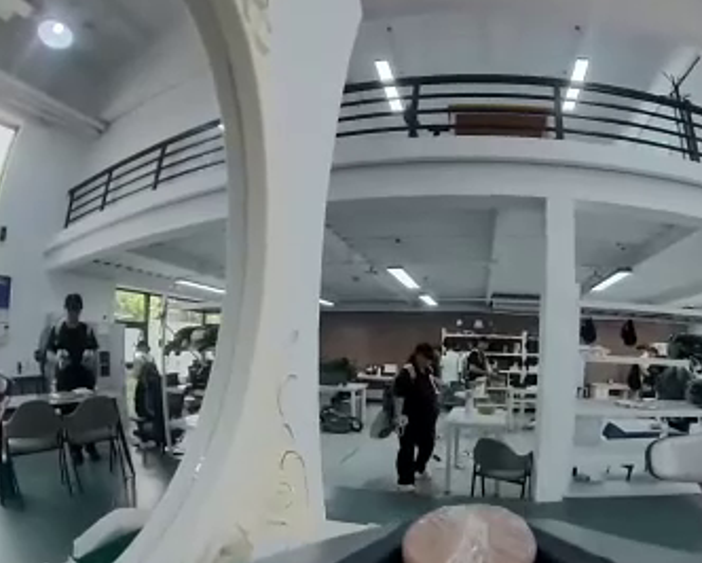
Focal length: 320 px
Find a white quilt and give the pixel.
Can't see any white quilt.
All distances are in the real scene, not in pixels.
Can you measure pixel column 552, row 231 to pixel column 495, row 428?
177 cm.
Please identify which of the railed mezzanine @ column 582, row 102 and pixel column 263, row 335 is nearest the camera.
Pixel column 263, row 335.
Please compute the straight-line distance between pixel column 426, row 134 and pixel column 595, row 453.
313 cm.
